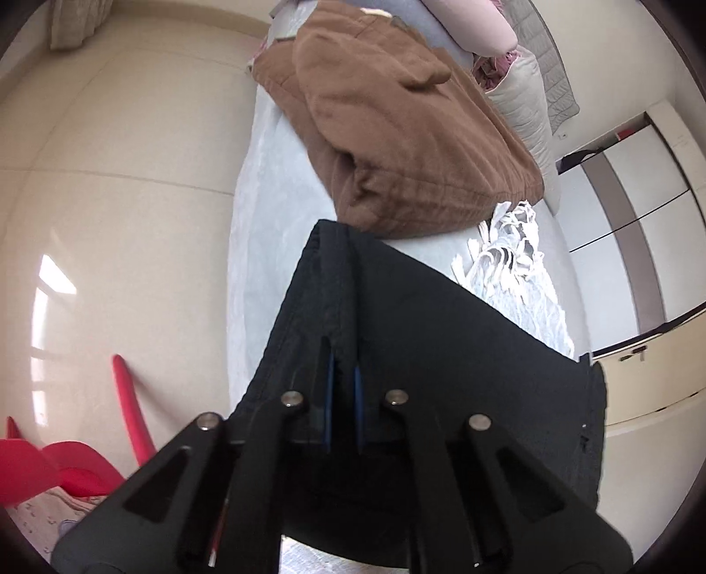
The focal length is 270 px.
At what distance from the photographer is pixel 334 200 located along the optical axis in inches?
6.16

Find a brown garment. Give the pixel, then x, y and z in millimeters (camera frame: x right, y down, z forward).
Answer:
[397,132], at (35, -93, 150)

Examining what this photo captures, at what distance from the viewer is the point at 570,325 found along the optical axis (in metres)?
0.58

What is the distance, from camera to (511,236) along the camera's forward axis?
0.942 ft

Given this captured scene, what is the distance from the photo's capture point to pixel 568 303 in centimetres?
63.7

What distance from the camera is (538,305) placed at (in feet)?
1.09

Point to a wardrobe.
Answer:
(639, 212)

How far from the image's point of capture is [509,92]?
62.2 centimetres

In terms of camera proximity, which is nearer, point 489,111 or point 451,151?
point 451,151

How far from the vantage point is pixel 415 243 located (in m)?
0.18

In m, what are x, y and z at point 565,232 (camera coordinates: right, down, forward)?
(1.951, -0.413, 1.725)

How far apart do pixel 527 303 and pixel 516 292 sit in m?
0.05

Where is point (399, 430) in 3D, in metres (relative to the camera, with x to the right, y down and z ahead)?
(0.016, 0.040, 0.063)

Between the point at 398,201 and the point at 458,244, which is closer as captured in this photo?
the point at 398,201

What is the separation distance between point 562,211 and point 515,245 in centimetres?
233.8

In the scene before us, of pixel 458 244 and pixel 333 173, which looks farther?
pixel 458 244

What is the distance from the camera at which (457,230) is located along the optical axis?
0.21 m

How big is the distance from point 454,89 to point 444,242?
0.29m

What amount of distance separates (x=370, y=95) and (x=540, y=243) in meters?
0.65

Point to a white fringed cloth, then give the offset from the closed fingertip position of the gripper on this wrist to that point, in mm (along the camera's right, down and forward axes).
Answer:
[507, 247], offset (180, -70, 122)
